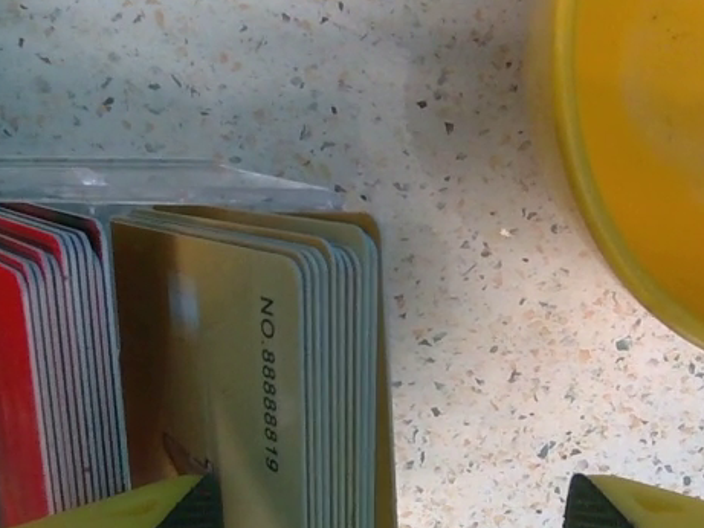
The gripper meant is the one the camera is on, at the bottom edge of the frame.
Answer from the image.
What planar nudge makes the fingers point straight at the credit cards seen at (261, 414)?

Left 0.019 m; up 0.019 m

